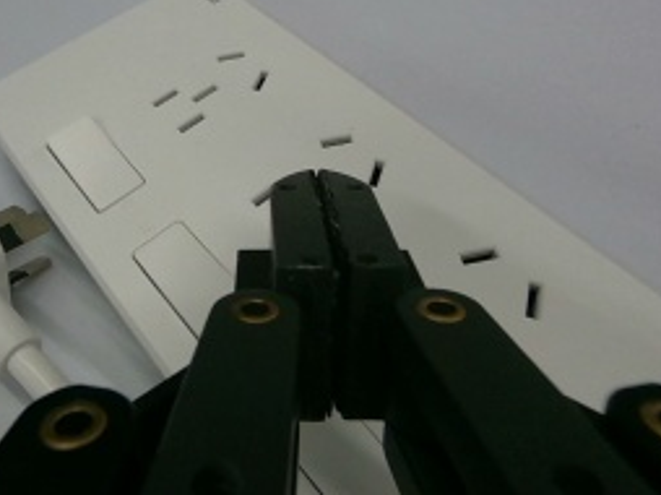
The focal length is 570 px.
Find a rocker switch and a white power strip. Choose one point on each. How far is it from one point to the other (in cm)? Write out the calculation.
Rocker switch: at (183, 261), depth: about 12.5 cm
White power strip: at (264, 149), depth: about 14.3 cm
Gap in the image plane: about 3.1 cm
Depth gap = 14.3 - 12.5 = 1.8 cm
Straight-line distance = sqrt(gap in the image plane^2 + depth gap^2) = sqrt(3.1^2 + 1.8^2) = 3.6 cm
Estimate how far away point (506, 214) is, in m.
0.13
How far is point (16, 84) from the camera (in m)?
0.17
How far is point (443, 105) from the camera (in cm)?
18.0
